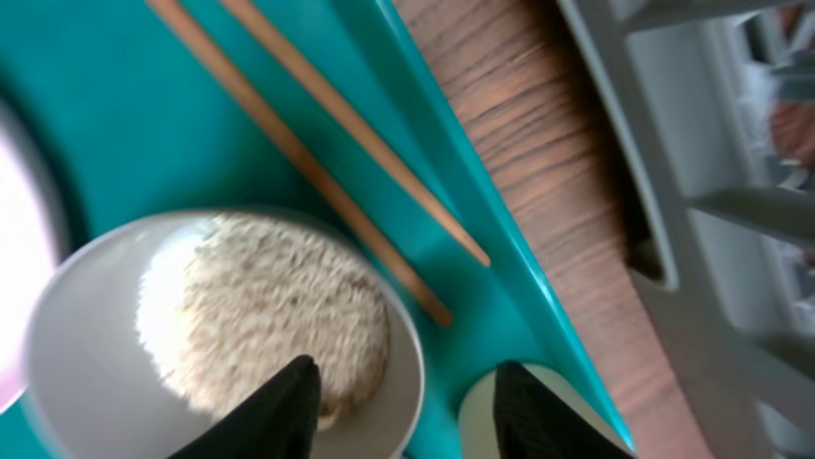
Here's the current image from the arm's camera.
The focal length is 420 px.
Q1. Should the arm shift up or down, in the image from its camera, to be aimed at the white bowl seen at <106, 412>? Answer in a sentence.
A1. Move the hand down.

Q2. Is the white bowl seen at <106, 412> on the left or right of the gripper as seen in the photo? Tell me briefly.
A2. Left.

